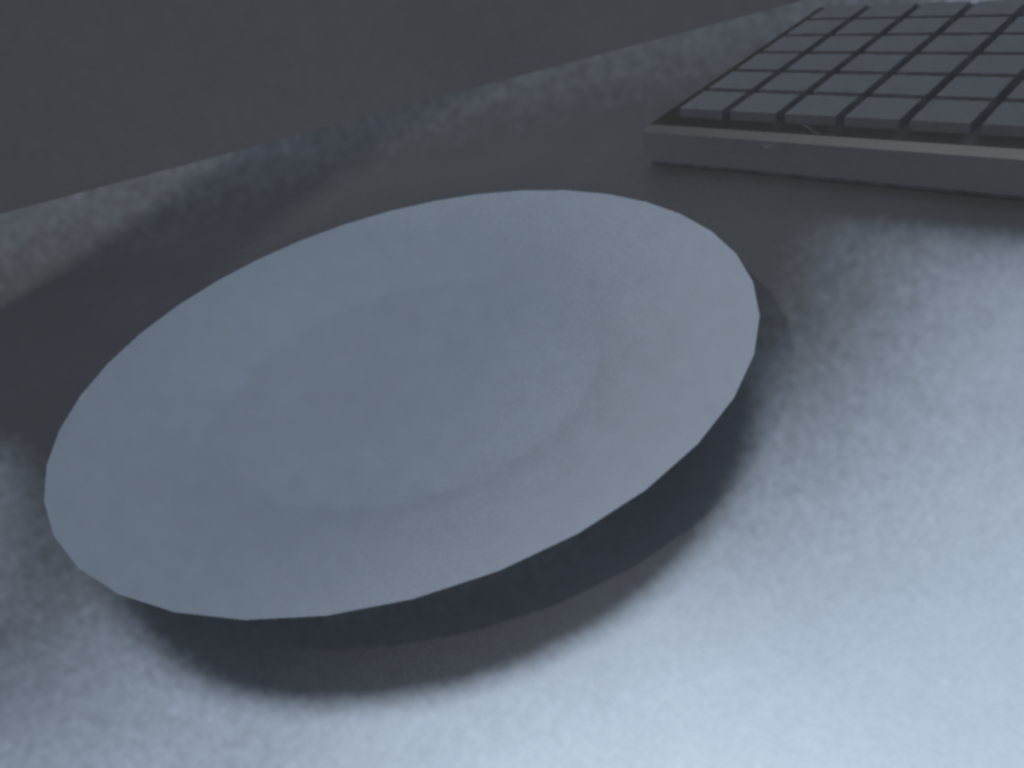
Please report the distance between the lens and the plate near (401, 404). 214 mm
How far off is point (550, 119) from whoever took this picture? 372 mm
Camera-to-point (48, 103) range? 558 mm
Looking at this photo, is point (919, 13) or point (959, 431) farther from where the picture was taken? point (919, 13)
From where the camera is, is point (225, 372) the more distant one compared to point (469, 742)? yes
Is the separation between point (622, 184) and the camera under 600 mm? yes
